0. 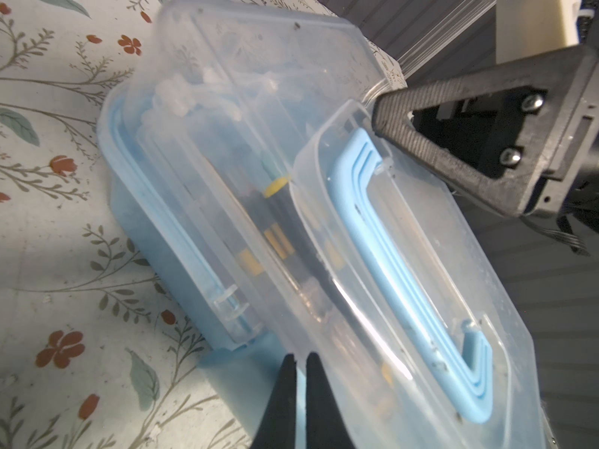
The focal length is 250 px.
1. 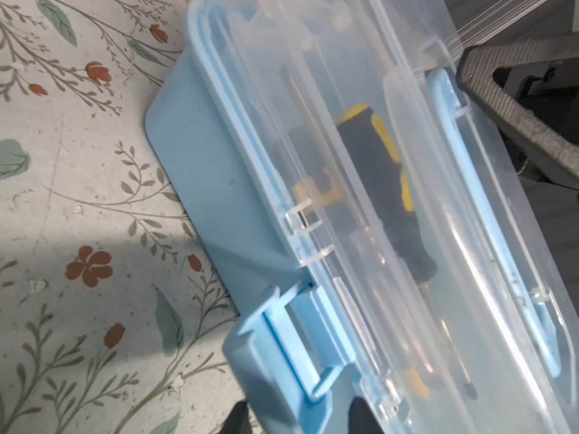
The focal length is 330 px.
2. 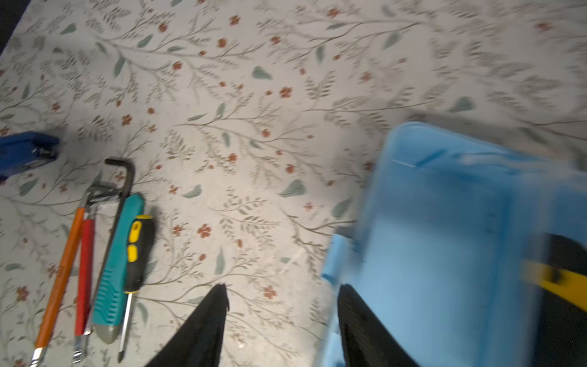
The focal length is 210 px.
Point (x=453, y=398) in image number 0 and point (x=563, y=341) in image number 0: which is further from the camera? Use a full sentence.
Out of point (x=453, y=398) in image number 0 and point (x=563, y=341) in image number 0, the one further from the camera is point (x=563, y=341) in image number 0.
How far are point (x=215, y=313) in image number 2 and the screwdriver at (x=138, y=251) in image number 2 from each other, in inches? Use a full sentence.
The distance from point (x=215, y=313) in image number 2 to the screwdriver at (x=138, y=251) in image number 2 is 8.6 in.
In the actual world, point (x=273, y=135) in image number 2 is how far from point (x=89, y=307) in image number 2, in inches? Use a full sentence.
Point (x=273, y=135) in image number 2 and point (x=89, y=307) in image number 2 sit about 12.1 in from each other.
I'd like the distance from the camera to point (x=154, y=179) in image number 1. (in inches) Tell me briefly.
Point (x=154, y=179) in image number 1 sits 6.9 in from the camera.
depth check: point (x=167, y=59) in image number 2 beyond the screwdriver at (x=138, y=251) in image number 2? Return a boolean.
True
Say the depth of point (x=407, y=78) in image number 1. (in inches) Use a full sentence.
From the lens, point (x=407, y=78) in image number 1 is about 4.0 in away.
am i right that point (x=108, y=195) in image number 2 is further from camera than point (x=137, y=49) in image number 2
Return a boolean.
False
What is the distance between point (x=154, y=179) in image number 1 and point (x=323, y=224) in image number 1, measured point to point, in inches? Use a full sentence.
Measured point to point, point (x=154, y=179) in image number 1 and point (x=323, y=224) in image number 1 are 3.9 in apart.
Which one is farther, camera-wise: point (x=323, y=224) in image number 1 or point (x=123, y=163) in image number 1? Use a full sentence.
Between point (x=123, y=163) in image number 1 and point (x=323, y=224) in image number 1, the one that lies farther from the camera is point (x=123, y=163) in image number 1.
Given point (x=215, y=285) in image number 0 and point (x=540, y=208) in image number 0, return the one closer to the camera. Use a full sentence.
Between point (x=215, y=285) in image number 0 and point (x=540, y=208) in image number 0, the one more in the foreground is point (x=215, y=285) in image number 0.
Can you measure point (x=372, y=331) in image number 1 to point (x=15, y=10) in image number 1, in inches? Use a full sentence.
The distance from point (x=372, y=331) in image number 1 to point (x=15, y=10) in image number 1 is 8.1 in.
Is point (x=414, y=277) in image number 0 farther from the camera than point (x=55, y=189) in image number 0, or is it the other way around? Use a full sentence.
Between point (x=414, y=277) in image number 0 and point (x=55, y=189) in image number 0, the object deeper in the scene is point (x=55, y=189) in image number 0.
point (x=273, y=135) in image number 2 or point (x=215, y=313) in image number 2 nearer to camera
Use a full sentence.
Between point (x=215, y=313) in image number 2 and point (x=273, y=135) in image number 2, the nearer to the camera turns out to be point (x=215, y=313) in image number 2.
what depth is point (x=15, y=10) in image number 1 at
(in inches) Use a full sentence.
Judging by eye, point (x=15, y=10) in image number 1 is 6.1 in from the camera.
